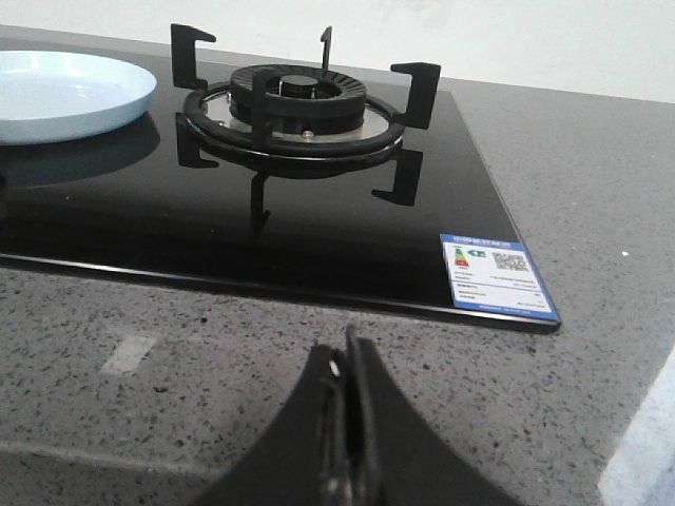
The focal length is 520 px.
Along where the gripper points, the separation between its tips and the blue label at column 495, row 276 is 13.5 centimeters.
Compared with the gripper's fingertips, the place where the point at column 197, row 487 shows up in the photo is lower.
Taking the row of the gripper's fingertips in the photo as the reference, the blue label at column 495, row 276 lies above it.
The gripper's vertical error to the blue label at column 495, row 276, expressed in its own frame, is 3.5 centimeters down.
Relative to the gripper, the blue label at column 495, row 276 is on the right.
